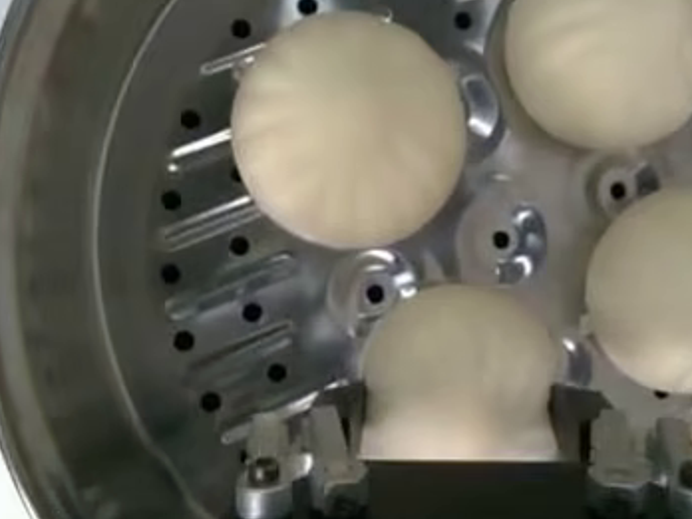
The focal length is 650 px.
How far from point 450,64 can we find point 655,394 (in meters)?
0.155

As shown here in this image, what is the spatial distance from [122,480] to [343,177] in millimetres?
105

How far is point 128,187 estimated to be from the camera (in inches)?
8.64

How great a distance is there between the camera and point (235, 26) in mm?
227

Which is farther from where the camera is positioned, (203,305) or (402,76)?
(203,305)

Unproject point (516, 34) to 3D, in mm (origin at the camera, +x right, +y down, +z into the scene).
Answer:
(57, -75, 209)

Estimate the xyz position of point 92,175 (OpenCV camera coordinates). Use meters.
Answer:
(-0.077, -0.026, 0.210)

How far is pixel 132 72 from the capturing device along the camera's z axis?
214 mm

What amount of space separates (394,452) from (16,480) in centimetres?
11.3

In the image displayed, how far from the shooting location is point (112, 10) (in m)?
0.191

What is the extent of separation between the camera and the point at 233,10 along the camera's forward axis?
0.223 metres

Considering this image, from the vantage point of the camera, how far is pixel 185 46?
0.727 feet

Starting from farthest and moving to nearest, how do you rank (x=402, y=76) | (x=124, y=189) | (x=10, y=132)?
(x=124, y=189)
(x=402, y=76)
(x=10, y=132)

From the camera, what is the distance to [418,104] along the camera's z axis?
192 millimetres

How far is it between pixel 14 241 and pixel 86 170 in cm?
4.6

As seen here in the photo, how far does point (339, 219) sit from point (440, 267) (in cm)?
5.3

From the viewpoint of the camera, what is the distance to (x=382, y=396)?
0.753ft

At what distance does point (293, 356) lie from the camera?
0.231 meters

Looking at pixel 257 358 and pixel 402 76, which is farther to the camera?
pixel 257 358

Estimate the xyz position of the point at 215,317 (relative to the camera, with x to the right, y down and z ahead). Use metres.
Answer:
(-0.043, 0.019, 0.228)

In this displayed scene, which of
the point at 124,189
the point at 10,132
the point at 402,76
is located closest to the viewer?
the point at 10,132

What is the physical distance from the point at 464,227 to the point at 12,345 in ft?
0.463
